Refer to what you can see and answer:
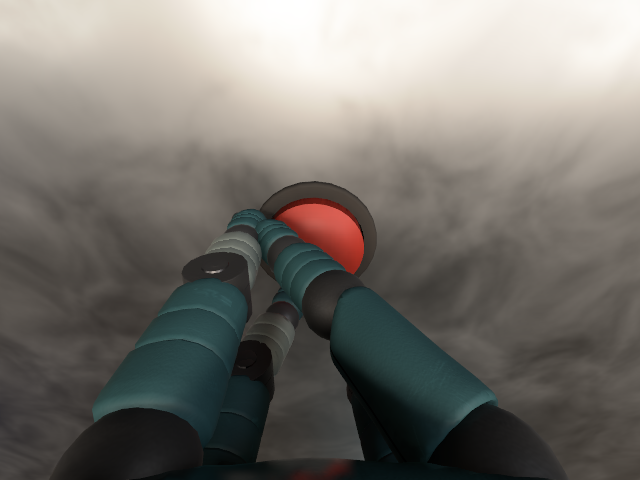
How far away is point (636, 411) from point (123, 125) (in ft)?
1.348

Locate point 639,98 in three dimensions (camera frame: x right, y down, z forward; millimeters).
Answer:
(135, -60, 114)

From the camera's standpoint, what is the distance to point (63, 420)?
239mm

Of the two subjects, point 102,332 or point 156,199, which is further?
point 102,332

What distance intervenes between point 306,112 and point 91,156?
104 millimetres

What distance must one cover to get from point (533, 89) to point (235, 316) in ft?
0.475

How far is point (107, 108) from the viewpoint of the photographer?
0.389ft

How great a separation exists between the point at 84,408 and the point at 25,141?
0.737 feet

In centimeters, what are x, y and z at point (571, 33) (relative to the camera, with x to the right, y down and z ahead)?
(9.7, -7.9, 10.4)

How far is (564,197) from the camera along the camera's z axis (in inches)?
5.34

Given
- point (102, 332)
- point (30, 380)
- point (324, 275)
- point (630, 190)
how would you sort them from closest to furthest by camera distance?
point (324, 275) < point (630, 190) < point (102, 332) < point (30, 380)

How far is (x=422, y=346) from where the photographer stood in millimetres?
51

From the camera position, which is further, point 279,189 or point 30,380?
point 30,380

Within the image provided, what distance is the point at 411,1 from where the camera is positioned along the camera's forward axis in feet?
0.329

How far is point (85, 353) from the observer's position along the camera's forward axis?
19.6cm

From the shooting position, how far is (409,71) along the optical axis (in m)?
0.111

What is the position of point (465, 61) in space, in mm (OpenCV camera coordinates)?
(58, -72, 109)

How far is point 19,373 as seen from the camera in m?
0.208

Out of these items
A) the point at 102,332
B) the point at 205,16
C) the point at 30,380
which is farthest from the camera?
the point at 30,380

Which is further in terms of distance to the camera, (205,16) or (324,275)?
(205,16)

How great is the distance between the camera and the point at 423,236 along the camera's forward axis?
0.483 feet

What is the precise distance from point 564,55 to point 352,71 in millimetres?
84

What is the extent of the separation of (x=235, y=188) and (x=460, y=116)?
10.9cm
